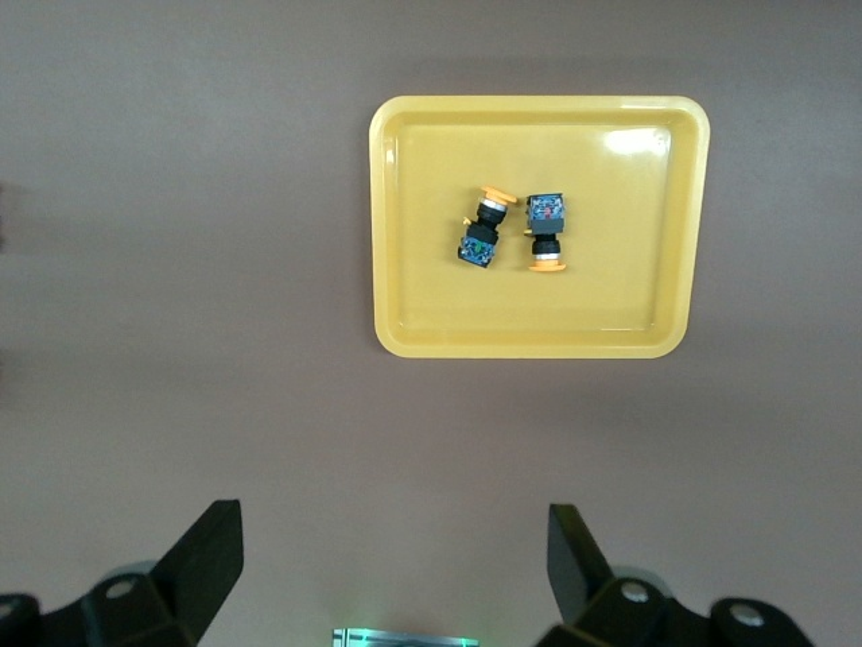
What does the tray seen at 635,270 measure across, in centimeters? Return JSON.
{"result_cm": 33.5}

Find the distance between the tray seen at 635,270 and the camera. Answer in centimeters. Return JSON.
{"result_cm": 56.6}

